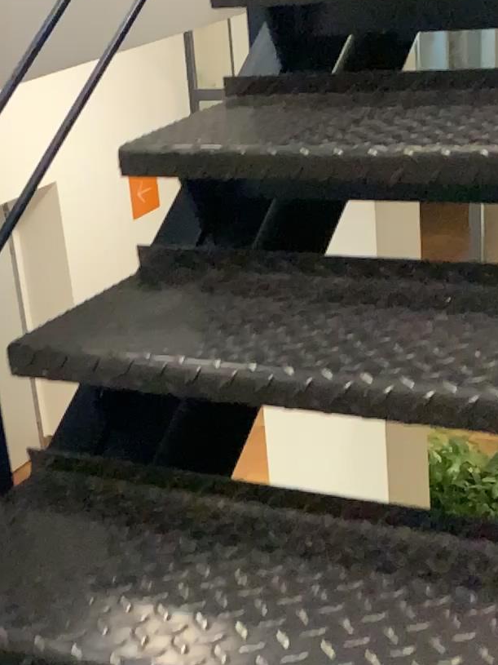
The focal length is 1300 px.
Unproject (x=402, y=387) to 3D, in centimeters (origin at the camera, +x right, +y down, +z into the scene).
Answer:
(15, 6, 131)

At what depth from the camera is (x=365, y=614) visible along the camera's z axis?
4.01ft

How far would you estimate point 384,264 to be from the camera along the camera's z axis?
1.65 m

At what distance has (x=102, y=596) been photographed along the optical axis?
129cm

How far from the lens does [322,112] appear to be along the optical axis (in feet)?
5.58

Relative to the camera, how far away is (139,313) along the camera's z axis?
1559 millimetres

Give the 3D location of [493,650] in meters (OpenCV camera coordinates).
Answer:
(0.22, 0.28, 1.15)

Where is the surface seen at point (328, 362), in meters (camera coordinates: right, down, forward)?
(0.08, 0.03, 1.37)

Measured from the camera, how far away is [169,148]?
5.41 feet

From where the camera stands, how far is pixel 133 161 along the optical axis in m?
1.66

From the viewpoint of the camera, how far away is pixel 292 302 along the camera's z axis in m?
1.55

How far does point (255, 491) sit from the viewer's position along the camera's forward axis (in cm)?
147
